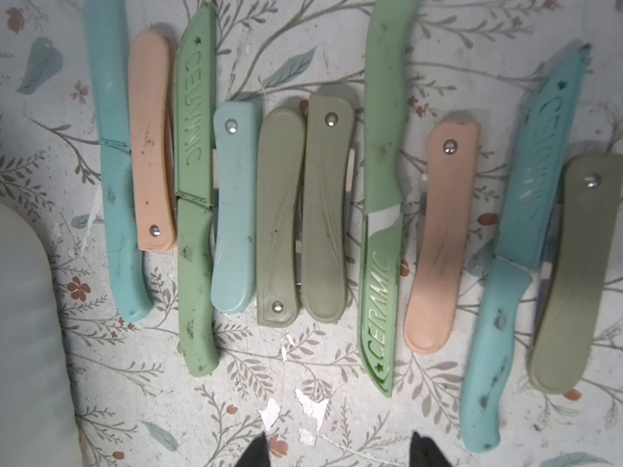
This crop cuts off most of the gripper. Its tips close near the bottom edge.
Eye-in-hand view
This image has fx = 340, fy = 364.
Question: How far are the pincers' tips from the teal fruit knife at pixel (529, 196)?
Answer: 123 millimetres from the fingertips.

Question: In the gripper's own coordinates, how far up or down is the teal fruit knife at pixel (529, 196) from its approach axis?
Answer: You'd move 45 millimetres up.

